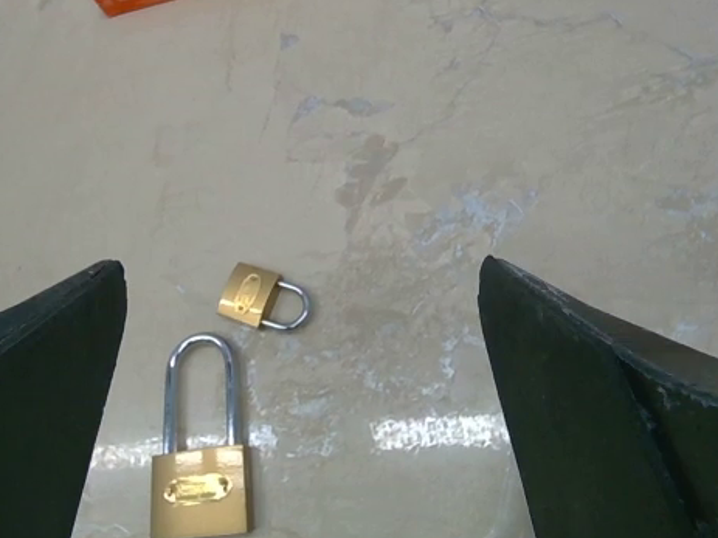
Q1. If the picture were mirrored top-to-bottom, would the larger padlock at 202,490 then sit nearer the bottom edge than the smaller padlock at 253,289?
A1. no

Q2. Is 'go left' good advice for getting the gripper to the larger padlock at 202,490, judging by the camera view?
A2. yes

